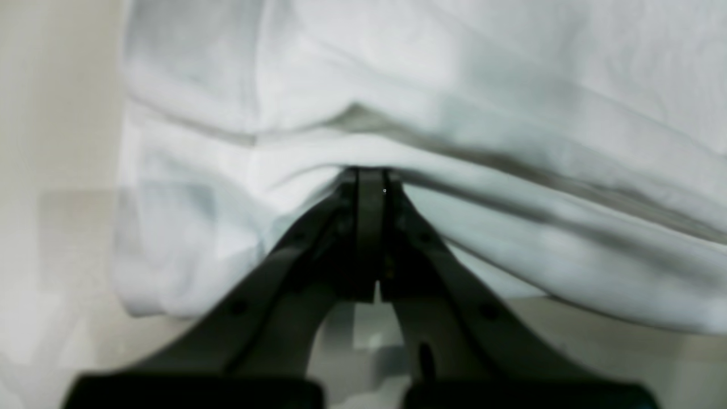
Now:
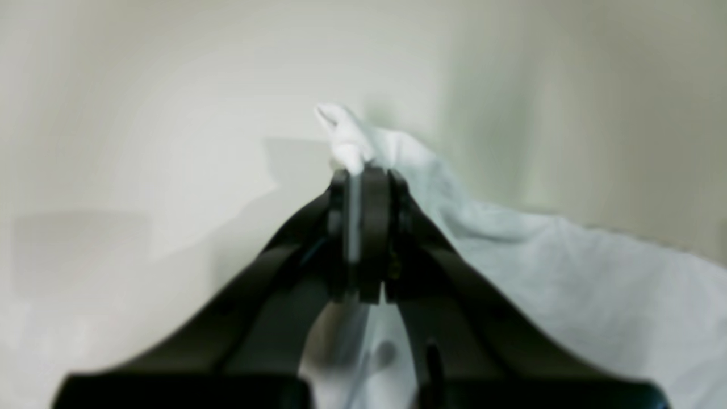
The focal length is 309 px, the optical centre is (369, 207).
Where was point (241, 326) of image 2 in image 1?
on the gripper
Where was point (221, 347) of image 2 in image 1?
on the gripper
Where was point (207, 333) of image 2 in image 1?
on the gripper
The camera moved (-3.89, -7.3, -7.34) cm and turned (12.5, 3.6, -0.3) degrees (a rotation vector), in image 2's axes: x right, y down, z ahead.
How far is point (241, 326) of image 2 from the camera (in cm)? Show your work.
In image 1: it moves with the camera, so can't triangulate
Depth ≈ 5.7 cm
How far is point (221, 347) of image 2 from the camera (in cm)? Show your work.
In image 1: it moves with the camera, so can't triangulate
Depth ≈ 5.2 cm
